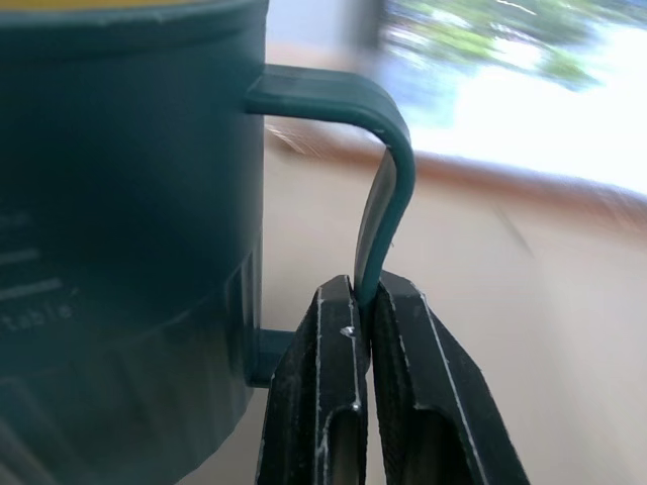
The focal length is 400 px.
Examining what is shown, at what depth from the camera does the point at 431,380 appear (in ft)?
0.203

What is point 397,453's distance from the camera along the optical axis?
0.066 meters

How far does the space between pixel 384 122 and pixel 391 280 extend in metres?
0.033

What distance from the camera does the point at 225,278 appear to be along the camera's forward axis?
0.080 m

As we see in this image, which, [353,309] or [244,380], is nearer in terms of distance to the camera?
[353,309]

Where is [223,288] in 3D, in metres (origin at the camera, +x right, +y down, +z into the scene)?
(-0.019, 0.009, 0.080)

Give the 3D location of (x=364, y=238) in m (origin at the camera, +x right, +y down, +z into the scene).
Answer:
(0.009, -0.001, 0.081)

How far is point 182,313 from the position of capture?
0.074m

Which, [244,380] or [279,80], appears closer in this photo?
[279,80]

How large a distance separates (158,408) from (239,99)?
0.065 m

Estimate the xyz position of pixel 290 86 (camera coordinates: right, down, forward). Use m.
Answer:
(-0.005, -0.026, 0.067)

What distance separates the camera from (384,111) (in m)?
0.065

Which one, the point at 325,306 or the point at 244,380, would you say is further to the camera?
the point at 244,380

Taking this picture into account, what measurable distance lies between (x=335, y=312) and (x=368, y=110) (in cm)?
3.5

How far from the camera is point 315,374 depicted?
6.2 centimetres

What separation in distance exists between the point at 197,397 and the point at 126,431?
0.015 metres

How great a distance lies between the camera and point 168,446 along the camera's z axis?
93 millimetres

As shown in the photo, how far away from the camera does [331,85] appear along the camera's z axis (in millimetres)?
69

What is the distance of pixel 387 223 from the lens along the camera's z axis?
2.95 inches

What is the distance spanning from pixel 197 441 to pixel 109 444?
22mm

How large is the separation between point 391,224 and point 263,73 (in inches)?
1.41
